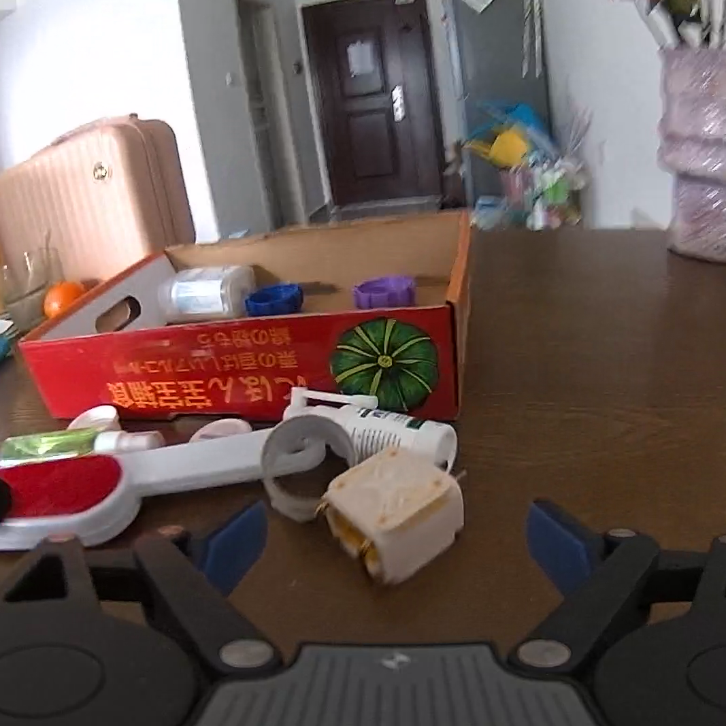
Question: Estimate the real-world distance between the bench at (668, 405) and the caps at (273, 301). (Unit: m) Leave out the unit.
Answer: 0.331

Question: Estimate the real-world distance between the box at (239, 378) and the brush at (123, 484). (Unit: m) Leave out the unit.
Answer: 0.094

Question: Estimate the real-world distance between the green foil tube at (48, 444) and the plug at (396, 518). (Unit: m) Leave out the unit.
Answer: 0.235

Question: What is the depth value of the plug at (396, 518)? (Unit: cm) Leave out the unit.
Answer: 18.3

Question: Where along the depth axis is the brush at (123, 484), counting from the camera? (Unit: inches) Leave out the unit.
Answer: 9.1

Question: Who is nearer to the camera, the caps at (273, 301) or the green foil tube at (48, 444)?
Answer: green foil tube

